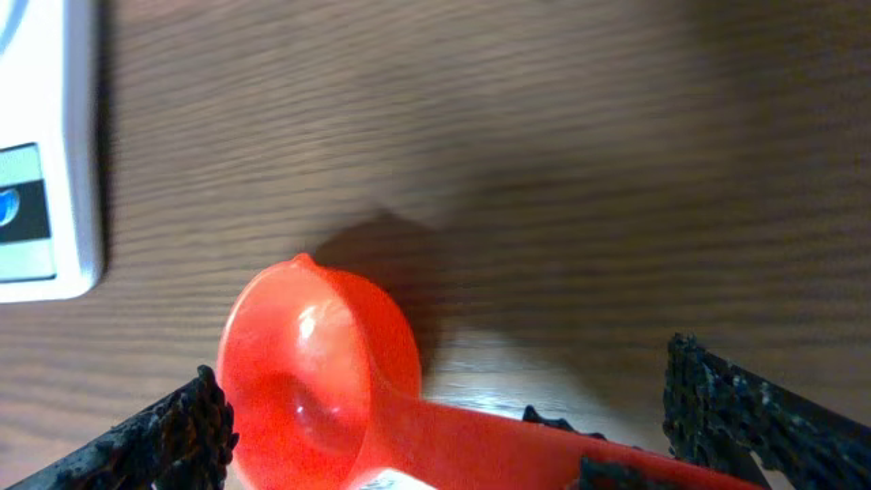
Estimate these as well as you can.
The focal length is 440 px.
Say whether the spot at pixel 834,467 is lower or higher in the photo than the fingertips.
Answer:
lower
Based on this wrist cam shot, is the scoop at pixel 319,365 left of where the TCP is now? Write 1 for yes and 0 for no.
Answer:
1
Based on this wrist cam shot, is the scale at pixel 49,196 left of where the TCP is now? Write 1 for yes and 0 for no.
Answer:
1
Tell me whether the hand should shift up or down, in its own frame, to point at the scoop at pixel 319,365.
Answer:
down
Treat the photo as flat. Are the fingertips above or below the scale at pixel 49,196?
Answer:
below
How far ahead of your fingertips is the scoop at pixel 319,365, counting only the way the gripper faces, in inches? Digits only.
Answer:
1.5
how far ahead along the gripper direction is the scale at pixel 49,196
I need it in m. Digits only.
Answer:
0.092
